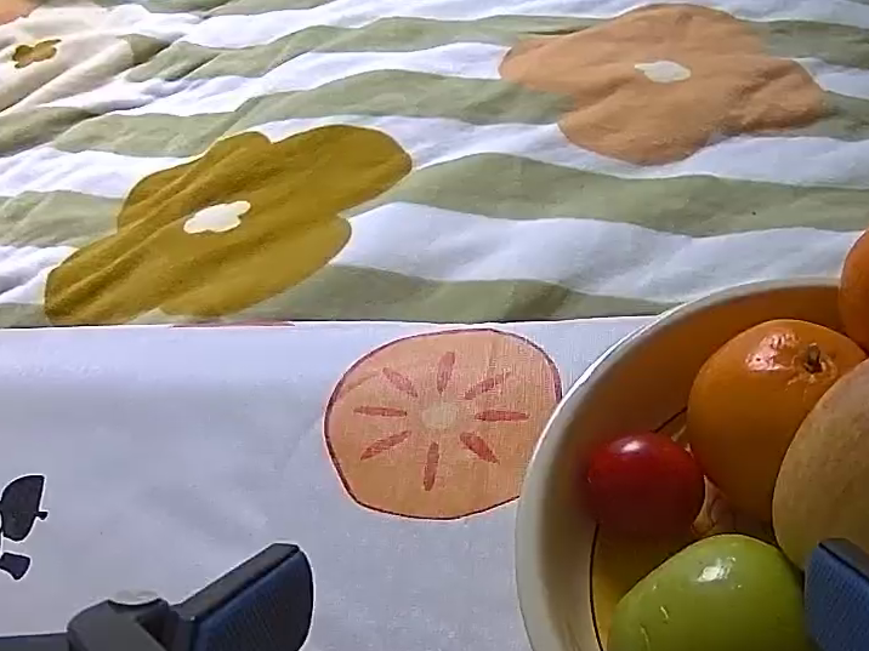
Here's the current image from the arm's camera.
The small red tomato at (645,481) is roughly 3 centimetres across.
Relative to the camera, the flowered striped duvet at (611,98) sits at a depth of 77 centimetres.
